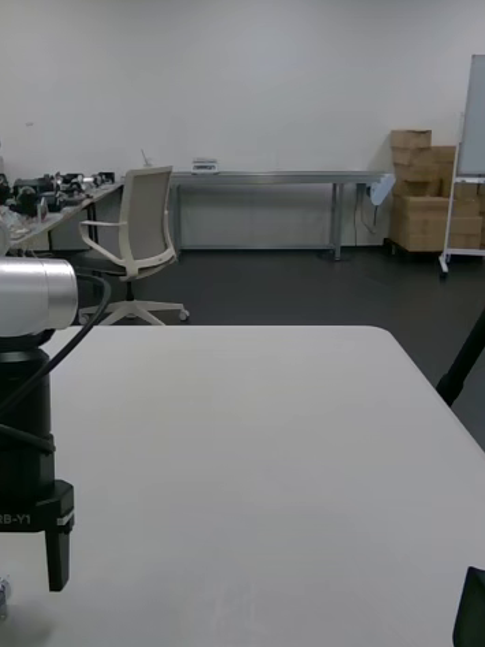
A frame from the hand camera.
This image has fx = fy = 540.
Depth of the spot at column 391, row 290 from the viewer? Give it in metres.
Around 4.24 meters.

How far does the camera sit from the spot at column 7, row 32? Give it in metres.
Around 4.66 meters.

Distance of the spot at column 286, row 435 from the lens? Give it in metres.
Around 0.76 meters.

